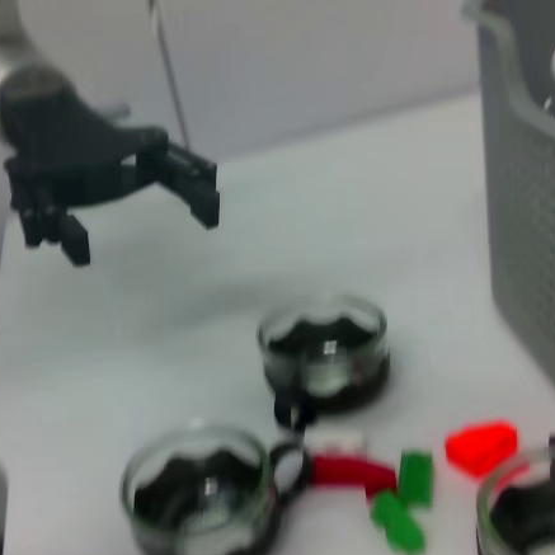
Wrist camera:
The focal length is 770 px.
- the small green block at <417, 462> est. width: 0.6 in
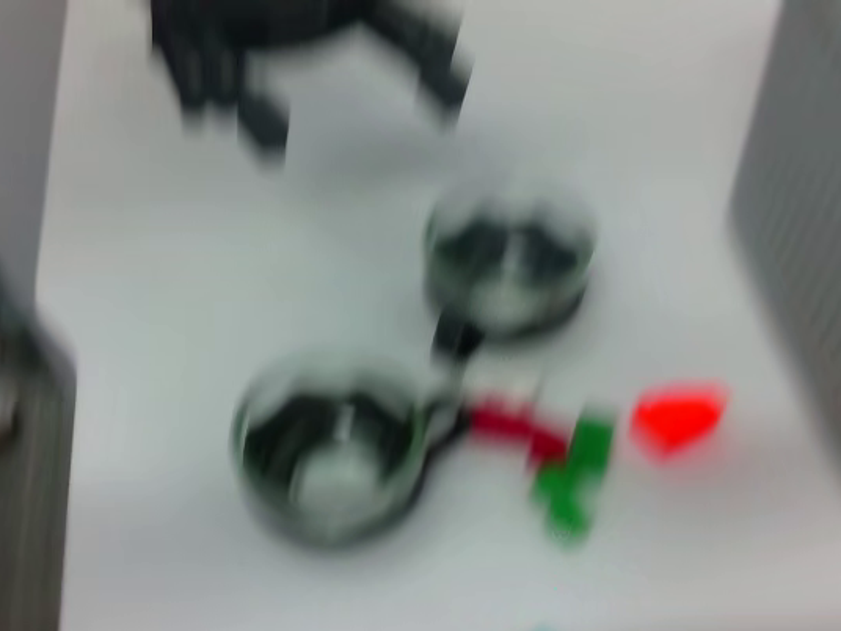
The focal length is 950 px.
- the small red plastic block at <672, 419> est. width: 1.5 in
